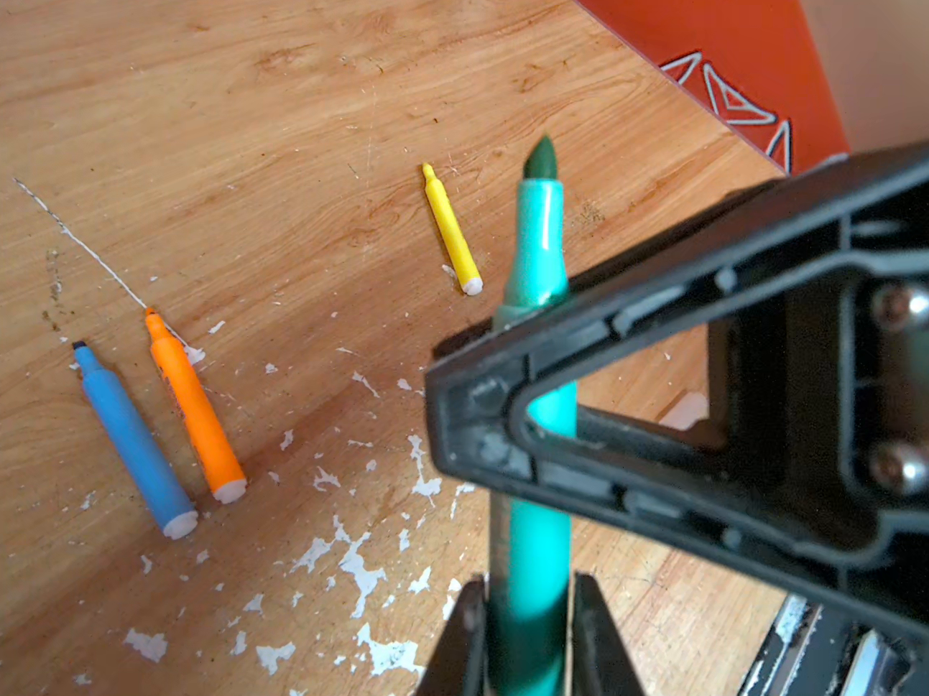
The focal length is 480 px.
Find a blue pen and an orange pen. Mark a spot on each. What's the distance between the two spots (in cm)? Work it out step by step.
Blue pen: pixel (170, 507), depth ≈ 24.1 cm
Orange pen: pixel (218, 462), depth ≈ 25.5 cm
Offset in the image plane ≈ 2.3 cm
Depth offset = 25.5 - 24.1 = 1.4 cm
Total distance = √(offset in the image plane² + depth offset²) = √(2.3² + 1.4²) = 2.7 cm
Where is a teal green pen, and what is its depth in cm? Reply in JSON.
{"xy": [530, 531], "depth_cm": 8.3}
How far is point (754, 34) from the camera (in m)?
0.56
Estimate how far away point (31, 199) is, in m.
0.31
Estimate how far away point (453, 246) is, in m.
0.36
